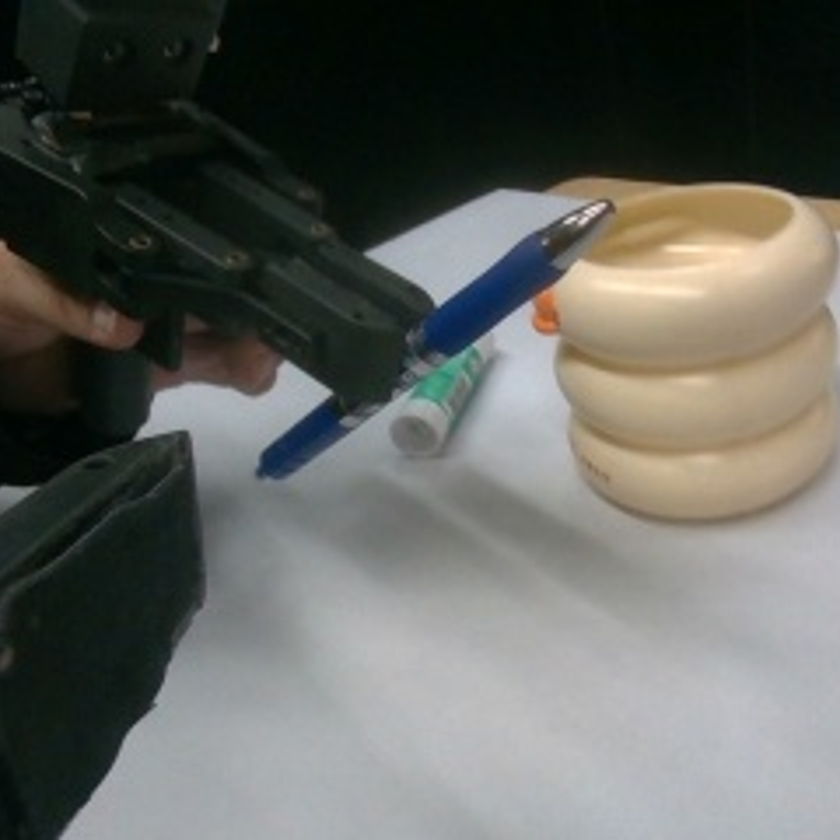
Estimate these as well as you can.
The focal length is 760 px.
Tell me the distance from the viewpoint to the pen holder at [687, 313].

23.0 centimetres

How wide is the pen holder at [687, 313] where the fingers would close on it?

9.4 centimetres

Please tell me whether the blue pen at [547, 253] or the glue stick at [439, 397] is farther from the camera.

the glue stick

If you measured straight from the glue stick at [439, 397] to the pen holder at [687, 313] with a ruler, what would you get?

15.8 centimetres

